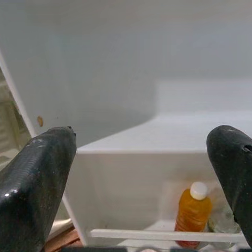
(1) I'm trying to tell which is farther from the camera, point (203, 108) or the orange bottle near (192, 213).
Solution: orange bottle near (192, 213)
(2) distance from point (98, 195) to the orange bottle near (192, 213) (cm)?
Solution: 18.7
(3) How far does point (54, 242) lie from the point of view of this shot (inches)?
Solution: 24.1
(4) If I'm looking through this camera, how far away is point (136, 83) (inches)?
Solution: 11.6
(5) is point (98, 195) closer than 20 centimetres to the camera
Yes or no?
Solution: no
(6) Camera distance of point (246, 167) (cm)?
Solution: 7.1
